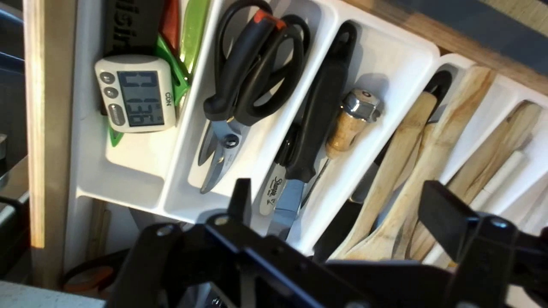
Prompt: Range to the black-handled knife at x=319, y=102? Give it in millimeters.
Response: about 303 mm

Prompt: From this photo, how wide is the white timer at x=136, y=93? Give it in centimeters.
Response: about 6.3 cm

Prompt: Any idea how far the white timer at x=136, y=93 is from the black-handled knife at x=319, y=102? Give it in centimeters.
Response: about 17.4 cm

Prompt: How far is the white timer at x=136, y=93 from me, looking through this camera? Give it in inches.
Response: about 11.8 in

